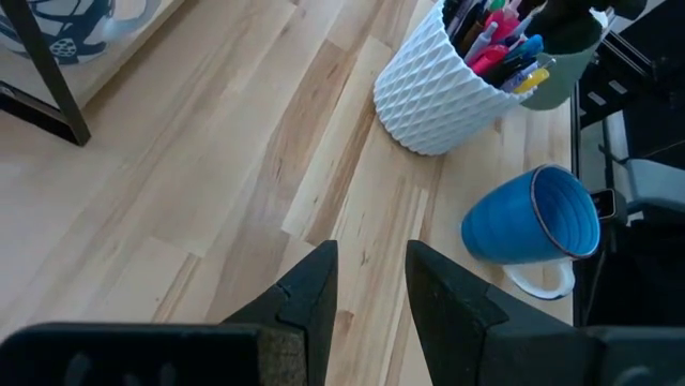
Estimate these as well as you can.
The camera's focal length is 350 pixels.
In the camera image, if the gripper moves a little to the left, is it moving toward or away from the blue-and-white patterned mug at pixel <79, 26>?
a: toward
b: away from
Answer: a
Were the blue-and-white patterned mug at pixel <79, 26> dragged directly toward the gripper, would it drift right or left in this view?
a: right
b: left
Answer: a
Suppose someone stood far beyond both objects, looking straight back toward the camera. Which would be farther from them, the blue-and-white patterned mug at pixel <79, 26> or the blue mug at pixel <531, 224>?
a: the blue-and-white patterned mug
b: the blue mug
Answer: a
